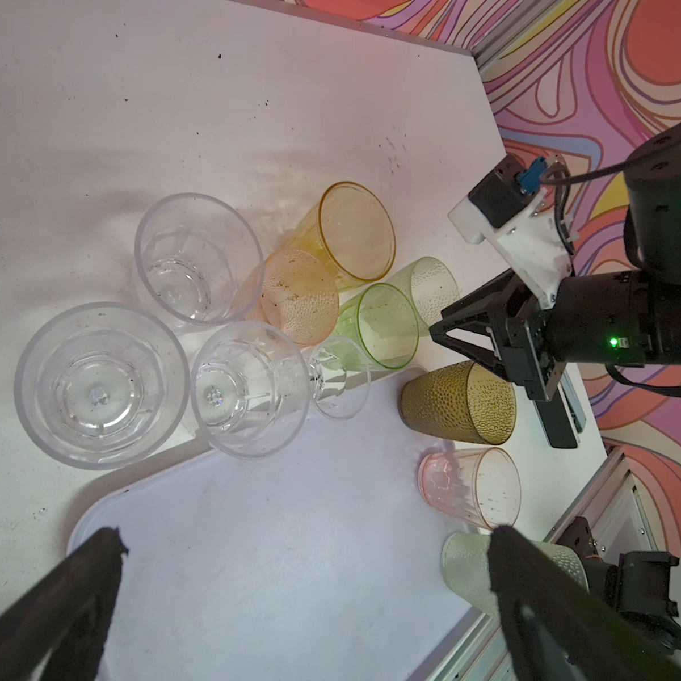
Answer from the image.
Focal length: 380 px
How far is the lavender tray located at <258, 560> from my fingertips? Answer: about 25.4 cm
